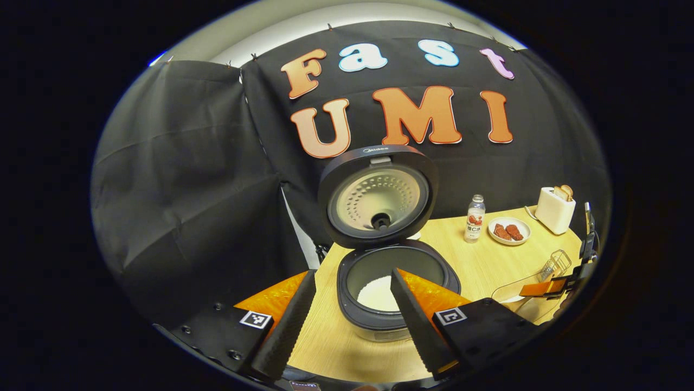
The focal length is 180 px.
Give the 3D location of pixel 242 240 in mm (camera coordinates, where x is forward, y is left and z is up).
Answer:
(672, 487, -228)

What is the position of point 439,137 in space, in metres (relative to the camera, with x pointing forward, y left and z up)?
(0.619, -0.391, 0.287)

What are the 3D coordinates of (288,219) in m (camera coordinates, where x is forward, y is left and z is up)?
(1.086, 0.390, -0.170)

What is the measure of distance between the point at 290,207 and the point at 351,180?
0.880 metres

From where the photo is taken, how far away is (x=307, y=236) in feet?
3.836

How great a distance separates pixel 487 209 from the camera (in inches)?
25.31

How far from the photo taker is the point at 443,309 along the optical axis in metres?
0.068

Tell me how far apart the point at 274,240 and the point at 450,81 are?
1.301 meters

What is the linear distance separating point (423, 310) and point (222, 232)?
29.41 inches

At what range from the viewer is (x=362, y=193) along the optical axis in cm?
31.5

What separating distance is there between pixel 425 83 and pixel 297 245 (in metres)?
1.338

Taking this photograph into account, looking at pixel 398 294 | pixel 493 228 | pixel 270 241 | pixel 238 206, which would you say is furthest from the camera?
pixel 270 241

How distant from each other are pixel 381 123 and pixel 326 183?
1.815 ft

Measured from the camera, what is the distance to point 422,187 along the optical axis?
302 millimetres

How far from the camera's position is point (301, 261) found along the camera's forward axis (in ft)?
3.894

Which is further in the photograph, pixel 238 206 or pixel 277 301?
pixel 238 206

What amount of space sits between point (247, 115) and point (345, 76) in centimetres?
63.4

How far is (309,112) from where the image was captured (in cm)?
76.6

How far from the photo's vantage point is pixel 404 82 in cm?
56.1

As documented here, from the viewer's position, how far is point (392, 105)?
2.032 feet

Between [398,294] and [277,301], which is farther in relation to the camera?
[398,294]

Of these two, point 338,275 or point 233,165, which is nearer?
point 338,275

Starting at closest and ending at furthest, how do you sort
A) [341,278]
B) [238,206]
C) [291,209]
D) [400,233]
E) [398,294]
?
[398,294]
[341,278]
[400,233]
[238,206]
[291,209]
